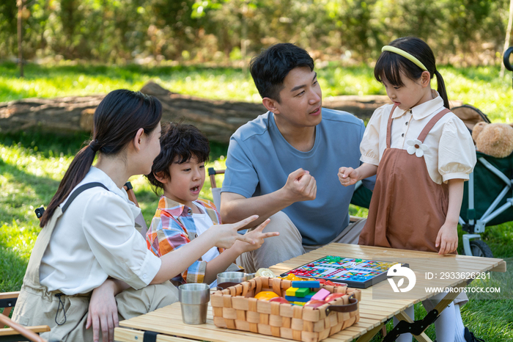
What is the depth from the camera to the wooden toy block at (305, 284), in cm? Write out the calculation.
Opposite edges: (291, 284), (319, 284)
Physical size across the view ≈ 6.7 cm
Apparent size = 319 - 291 = 28 px
Focal length ≈ 1160 px
Distance = focal length · physical size / apparent size = 1160 · 6.7 / 28 = 277.6 cm
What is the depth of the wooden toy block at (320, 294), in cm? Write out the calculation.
Opposite edges: (311, 300), (324, 288)
Physical size across the view ≈ 4.1 cm
Apparent size = √((324 - 311)² + (300 - 288)²) = 18 px
Distance = focal length · physical size / apparent size = 1160 · 4.1 / 18 = 264.2 cm
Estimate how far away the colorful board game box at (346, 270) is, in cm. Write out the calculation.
Opposite edges: (281, 274), (397, 262)
Physical size across the view ≈ 30.2 cm
Apparent size = √((397 - 281)² + (274 - 262)²) = 117 px
Distance = focal length · physical size / apparent size = 1160 · 30.2 / 117 = 299.4 cm
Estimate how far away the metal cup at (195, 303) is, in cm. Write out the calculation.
Opposite edges: (194, 282), (194, 324)
Physical size across the view ≈ 9.9 cm
Apparent size = 324 - 282 = 42 px
Distance = focal length · physical size / apparent size = 1160 · 9.9 / 42 = 273.4 cm
